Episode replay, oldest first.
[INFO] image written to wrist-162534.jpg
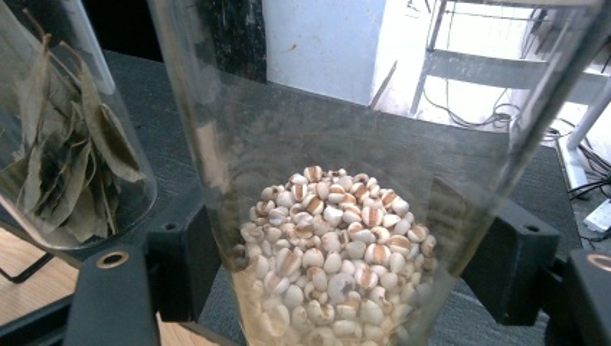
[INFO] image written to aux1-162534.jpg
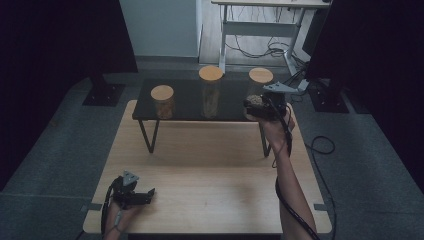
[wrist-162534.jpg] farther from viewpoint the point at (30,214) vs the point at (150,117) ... the point at (150,117)
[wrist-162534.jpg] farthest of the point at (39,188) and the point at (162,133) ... the point at (162,133)
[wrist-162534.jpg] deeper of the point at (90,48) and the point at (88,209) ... the point at (88,209)
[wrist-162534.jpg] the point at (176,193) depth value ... 18 cm
